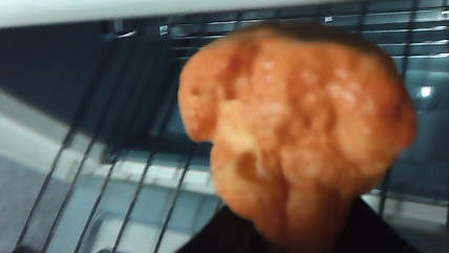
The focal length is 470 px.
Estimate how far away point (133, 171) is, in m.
0.278
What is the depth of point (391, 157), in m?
0.084
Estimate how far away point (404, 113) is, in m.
0.084
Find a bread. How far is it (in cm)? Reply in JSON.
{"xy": [302, 106], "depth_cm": 8.1}
